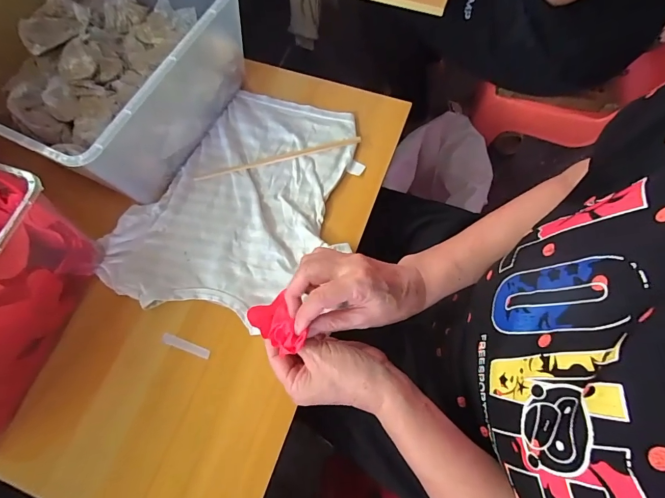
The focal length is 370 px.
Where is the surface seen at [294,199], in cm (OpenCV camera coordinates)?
(-4.9, -6.4, 48.0)

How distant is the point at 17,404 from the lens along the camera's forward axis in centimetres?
40.8

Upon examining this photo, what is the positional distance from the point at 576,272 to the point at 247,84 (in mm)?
487

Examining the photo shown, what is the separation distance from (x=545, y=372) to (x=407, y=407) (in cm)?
12.6

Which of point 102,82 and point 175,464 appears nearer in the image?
point 175,464

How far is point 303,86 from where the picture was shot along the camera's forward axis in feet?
1.811

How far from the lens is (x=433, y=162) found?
878mm

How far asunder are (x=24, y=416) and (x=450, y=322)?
0.475 meters

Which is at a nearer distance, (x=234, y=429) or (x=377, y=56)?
(x=234, y=429)

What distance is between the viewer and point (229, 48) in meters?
0.495

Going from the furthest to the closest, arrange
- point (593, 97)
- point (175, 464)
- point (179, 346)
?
point (593, 97), point (179, 346), point (175, 464)

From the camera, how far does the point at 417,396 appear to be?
0.331m

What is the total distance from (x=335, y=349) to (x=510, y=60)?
1.963 ft

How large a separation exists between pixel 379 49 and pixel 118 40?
52.2cm

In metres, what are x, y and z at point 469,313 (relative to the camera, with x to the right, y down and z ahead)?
(0.131, 0.062, 0.356)

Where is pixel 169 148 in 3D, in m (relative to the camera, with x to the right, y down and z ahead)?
(-0.203, -0.125, 0.466)

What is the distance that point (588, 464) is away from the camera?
0.187 metres

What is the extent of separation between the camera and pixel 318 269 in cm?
34.2

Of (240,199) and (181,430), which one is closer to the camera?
(181,430)

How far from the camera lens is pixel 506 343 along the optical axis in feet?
0.889

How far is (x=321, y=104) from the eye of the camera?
54.0 cm

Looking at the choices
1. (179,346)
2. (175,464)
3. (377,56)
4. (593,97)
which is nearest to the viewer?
(175,464)

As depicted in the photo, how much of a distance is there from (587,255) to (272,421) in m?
0.325
